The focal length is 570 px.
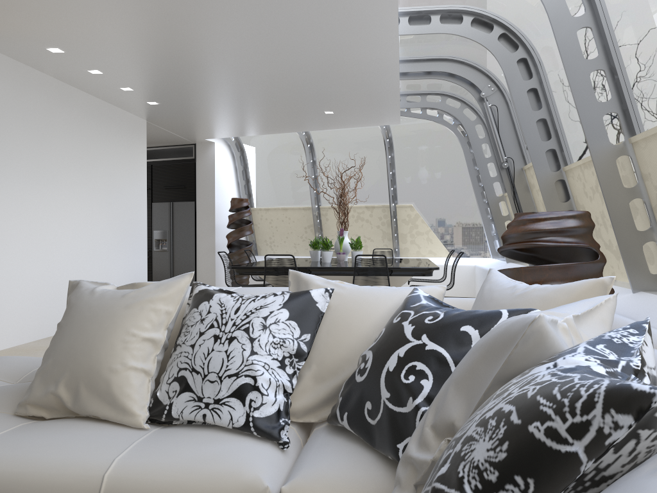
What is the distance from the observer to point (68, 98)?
668 centimetres

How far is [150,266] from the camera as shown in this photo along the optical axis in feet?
37.0

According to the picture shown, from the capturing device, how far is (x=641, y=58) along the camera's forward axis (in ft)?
11.1

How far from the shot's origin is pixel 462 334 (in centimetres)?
152

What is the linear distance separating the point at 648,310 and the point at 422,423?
253cm

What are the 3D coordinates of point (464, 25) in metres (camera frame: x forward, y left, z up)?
(5.36, -1.28, 2.08)

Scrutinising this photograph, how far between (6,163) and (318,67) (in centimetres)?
329

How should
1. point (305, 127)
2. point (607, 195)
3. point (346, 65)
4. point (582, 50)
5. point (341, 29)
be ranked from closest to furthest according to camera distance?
point (607, 195), point (582, 50), point (341, 29), point (346, 65), point (305, 127)

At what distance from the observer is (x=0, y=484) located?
60.3 inches

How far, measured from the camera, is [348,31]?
4984 millimetres

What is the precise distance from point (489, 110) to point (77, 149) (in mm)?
4956

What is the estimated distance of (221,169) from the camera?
35.8ft

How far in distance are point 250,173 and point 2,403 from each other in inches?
383

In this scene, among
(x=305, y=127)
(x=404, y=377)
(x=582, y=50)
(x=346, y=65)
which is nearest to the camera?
(x=404, y=377)

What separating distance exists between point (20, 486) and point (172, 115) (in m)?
7.44

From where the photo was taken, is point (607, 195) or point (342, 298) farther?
point (607, 195)

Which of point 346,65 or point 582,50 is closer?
point 582,50

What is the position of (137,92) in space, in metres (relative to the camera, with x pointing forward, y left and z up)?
(7.07, 2.37, 1.91)

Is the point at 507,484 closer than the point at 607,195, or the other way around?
the point at 507,484

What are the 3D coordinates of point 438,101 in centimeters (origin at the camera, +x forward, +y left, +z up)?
(892, -173, 228)

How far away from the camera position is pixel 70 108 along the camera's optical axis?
6735 mm

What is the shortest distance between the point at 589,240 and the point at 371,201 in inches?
310

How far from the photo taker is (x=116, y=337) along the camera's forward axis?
190 cm
